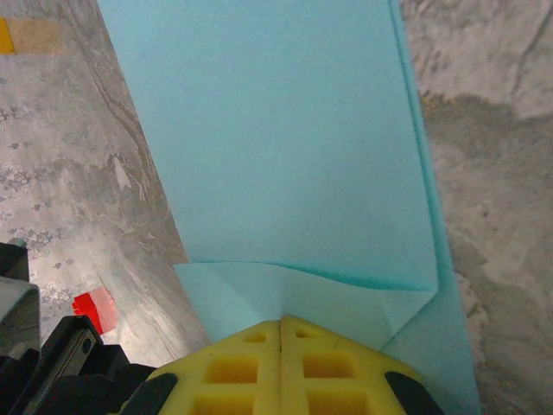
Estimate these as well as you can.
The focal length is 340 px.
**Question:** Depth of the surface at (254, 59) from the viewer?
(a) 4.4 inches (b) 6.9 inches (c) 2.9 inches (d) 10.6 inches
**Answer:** (c) 2.9 inches

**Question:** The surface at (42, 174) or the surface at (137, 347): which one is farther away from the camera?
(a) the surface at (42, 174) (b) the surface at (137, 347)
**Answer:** (a) the surface at (42, 174)

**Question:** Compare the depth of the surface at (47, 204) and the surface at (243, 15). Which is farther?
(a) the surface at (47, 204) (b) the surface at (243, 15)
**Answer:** (a) the surface at (47, 204)

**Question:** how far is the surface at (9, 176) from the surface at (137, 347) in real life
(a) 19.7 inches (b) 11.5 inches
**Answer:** (a) 19.7 inches

